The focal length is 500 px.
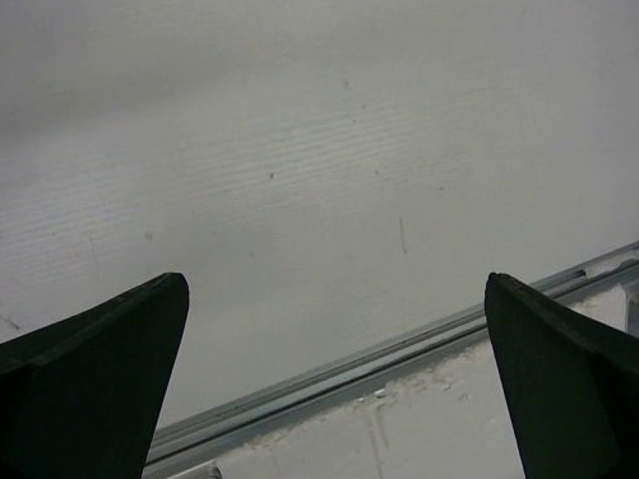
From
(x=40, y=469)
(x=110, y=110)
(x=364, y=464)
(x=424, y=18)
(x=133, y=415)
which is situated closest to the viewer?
(x=40, y=469)

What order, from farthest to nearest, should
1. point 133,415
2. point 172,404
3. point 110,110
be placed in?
point 172,404
point 110,110
point 133,415

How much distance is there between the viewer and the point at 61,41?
268 mm

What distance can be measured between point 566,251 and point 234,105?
0.317 meters

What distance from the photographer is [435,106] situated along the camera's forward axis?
344 mm

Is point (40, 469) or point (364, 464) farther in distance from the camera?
point (364, 464)

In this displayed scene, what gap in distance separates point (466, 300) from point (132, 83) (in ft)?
0.986

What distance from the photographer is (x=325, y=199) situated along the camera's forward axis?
1.133ft

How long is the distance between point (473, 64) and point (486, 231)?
5.22 inches

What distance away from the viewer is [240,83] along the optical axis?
30.2 centimetres

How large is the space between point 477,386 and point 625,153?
24.6cm

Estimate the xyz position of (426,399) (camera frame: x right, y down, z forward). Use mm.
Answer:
(95, 142, 438)

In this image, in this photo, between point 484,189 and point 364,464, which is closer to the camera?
point 484,189

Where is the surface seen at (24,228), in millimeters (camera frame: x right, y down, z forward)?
(-169, -6, 296)

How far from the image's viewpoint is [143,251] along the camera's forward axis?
322 mm

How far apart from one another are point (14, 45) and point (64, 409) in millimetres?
242

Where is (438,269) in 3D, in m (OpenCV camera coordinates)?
(0.096, 0.024, 0.397)

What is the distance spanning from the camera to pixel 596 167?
409 mm

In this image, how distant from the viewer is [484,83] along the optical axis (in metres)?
0.349

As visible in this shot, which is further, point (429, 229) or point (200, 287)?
point (429, 229)

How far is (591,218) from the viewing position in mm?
429

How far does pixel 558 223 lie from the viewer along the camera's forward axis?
41.8cm

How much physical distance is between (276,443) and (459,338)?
17.7 centimetres
